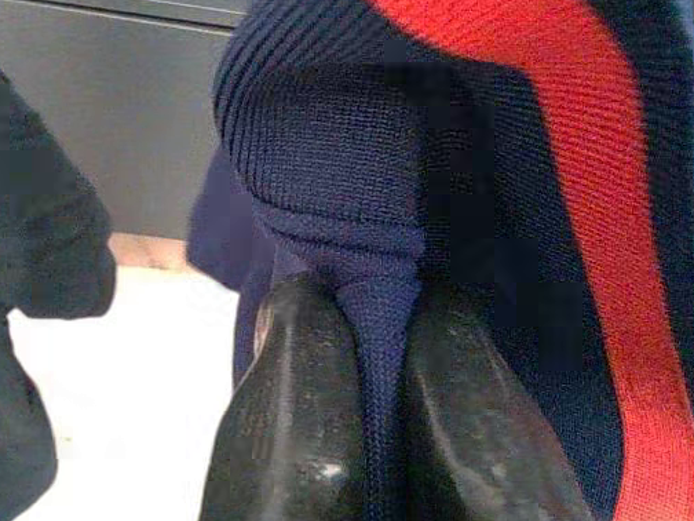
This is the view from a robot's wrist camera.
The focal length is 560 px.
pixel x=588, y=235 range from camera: 6.8 cm
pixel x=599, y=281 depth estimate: 7.1 cm
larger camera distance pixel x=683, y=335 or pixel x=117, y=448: pixel x=117, y=448
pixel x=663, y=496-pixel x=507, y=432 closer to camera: pixel x=507, y=432
